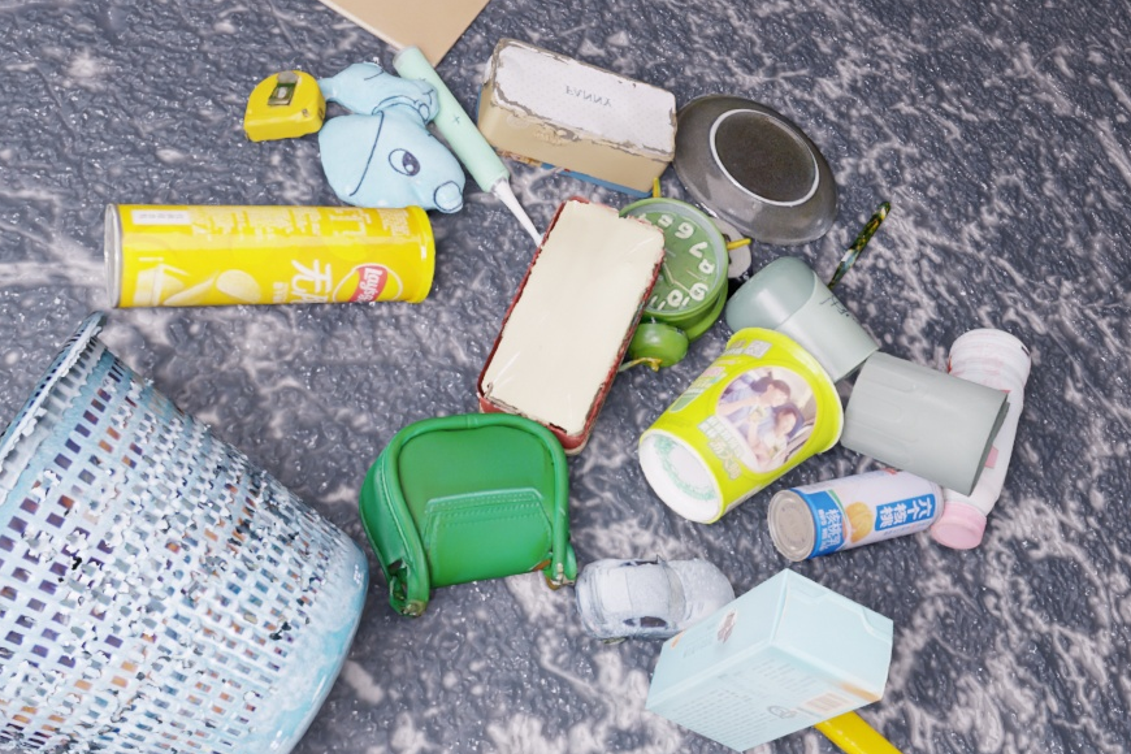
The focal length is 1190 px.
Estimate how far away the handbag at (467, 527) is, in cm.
77.5
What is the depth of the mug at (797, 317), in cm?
97.8
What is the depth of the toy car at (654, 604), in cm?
81.4
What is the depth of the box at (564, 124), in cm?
101.9
